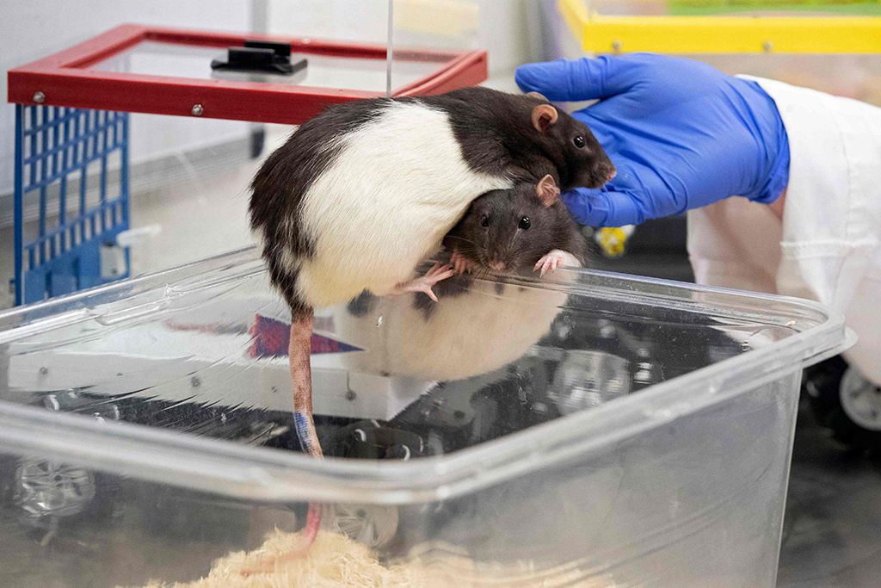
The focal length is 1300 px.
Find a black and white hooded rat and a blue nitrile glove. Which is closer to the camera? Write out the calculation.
Black and white hooded rat: at (397, 200), depth ≈ 68.9 cm
Blue nitrile glove: at (667, 135), depth ≈ 85.3 cm
Depths: 68.9 < 85.3
Closer: black and white hooded rat
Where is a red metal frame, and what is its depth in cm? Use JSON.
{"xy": [216, 92], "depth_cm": 82.1}
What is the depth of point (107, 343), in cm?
73.6
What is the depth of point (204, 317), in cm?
77.5
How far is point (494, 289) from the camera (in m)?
0.766
